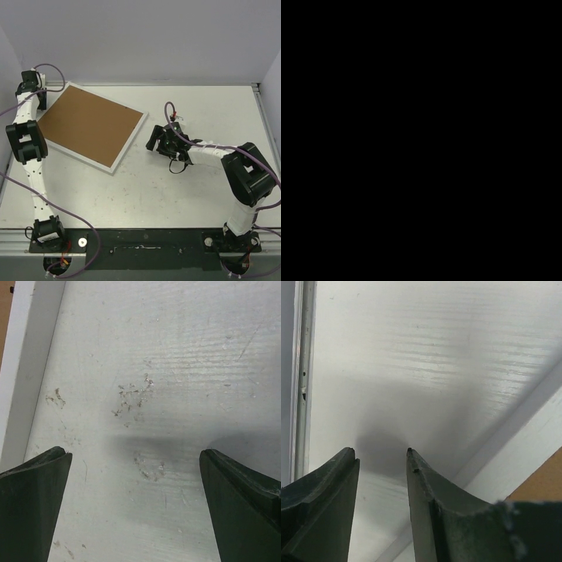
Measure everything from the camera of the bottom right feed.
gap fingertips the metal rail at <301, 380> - 70 millimeters
